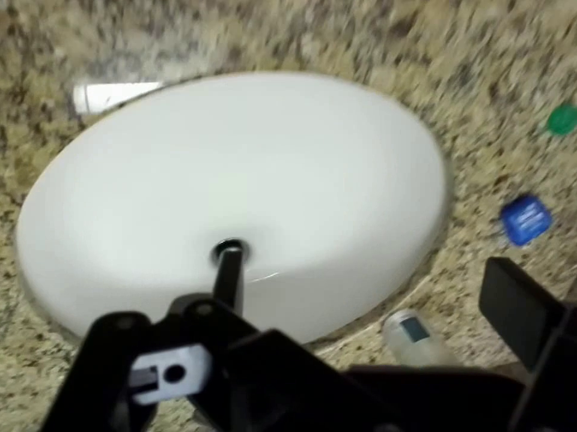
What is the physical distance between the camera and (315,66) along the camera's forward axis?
337mm

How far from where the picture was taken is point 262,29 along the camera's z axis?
0.310 m

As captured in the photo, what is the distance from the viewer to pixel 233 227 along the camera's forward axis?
0.409 m

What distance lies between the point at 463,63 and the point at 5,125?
0.355 m

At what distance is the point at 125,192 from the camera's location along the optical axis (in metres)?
0.352

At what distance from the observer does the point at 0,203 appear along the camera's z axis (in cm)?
32.5

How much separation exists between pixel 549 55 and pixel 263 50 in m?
0.263

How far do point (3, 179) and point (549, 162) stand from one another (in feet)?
1.666

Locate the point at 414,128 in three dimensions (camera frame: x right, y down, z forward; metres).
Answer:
(0.115, -0.080, 0.403)

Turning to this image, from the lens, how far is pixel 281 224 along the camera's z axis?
0.426 meters

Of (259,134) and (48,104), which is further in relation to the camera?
(259,134)

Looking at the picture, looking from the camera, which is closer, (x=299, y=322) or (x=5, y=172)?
(x=5, y=172)

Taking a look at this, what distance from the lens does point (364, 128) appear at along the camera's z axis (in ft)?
1.268

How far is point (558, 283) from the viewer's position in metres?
0.609

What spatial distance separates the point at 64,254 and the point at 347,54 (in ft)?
0.924

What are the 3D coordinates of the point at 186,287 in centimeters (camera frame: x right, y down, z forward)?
(-10.0, 7.0, 43.3)

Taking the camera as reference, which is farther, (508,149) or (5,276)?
(508,149)

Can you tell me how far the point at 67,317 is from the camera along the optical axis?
41.0 centimetres

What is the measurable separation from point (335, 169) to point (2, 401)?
15.48 inches

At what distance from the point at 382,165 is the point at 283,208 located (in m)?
0.103

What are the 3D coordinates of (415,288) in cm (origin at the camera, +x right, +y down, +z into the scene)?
(15.2, 8.7, 52.8)

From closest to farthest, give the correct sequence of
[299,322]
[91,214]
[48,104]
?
[48,104] < [91,214] < [299,322]

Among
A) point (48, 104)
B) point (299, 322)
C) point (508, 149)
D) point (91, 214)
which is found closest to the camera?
point (48, 104)
